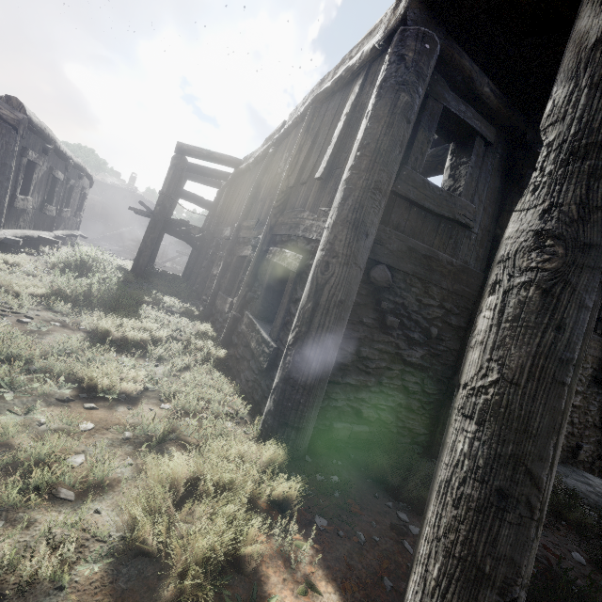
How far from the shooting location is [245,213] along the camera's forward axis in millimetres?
7465

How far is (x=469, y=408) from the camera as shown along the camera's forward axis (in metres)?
1.40

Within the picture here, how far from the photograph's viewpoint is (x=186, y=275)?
15664 millimetres

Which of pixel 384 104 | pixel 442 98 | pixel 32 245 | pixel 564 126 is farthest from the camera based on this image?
pixel 32 245

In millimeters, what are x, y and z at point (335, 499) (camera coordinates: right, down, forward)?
(284, 1645, 2488)

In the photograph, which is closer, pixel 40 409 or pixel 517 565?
pixel 517 565

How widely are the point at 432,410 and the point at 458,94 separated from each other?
4233 millimetres

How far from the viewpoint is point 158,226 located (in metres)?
11.1

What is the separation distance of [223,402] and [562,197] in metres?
3.59

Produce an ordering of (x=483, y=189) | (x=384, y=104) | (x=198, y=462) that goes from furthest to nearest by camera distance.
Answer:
(x=483, y=189) > (x=384, y=104) > (x=198, y=462)

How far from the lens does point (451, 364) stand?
14.1ft

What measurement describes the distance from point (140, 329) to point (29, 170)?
701cm

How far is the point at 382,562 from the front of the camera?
2.08m

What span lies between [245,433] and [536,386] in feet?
8.72

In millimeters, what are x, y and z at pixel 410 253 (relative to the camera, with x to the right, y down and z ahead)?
(1357, -588, 3729)

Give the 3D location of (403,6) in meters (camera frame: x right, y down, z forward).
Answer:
(1.13, -3.23, 3.29)

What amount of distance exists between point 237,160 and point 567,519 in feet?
41.8

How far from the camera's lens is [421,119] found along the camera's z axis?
11.6ft

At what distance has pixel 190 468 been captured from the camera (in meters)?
2.17

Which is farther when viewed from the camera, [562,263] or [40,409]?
[40,409]

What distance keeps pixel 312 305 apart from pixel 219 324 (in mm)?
3680

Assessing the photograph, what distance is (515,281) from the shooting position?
1.40 meters

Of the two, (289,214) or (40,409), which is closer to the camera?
(40,409)
